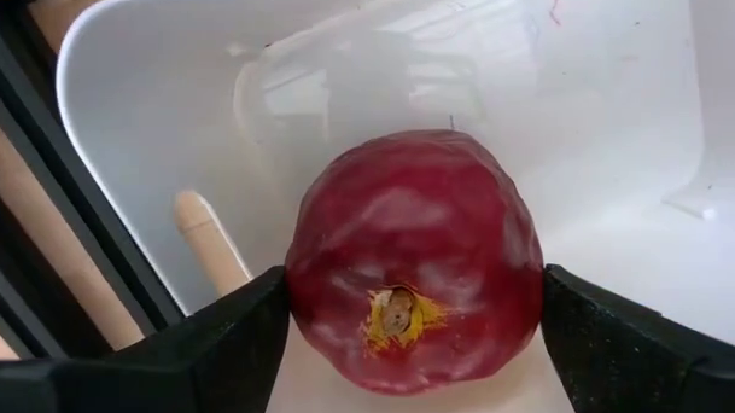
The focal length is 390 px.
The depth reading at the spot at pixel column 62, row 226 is 6.7 in.
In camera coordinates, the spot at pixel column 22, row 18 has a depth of 5.7 in.
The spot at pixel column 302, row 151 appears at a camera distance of 6.2 in.
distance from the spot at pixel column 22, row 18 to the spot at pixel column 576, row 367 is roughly 8.2 in
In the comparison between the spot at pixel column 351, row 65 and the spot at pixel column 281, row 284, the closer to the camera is the spot at pixel column 281, row 284.
